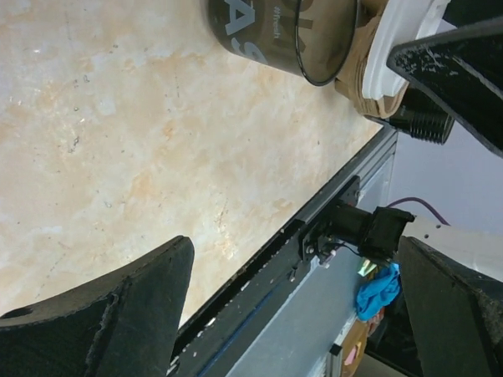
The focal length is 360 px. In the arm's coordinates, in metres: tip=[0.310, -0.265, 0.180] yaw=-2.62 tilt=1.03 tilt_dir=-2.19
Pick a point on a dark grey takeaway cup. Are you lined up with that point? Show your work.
Dark grey takeaway cup: pixel (268, 33)
Where the gripper would land if lowered vertically: (75, 159)
Error right in the image ≈ 0.112 m
Error up in the image ≈ 0.070 m
Image right, in the arm's axes = (cos(yaw), sin(yaw)) = (cos(-2.62), sin(-2.62)) = (-0.867, -0.498)
Image up, in the arm's axes = (-sin(yaw), cos(yaw)) = (0.498, -0.867)
Move = error right × image right + error up × image up = 0.112 × (-0.867, -0.498) + 0.070 × (0.498, -0.867) = (-0.062, -0.116) m
Target = tip + move = (0.310, -0.265) + (-0.062, -0.116) = (0.248, -0.381) m
Distance to move = √((-0.062)² + (-0.116)²) = 0.132 m
Lined up (within 0.02 m)? 0.132 ≥ 0.02, so no
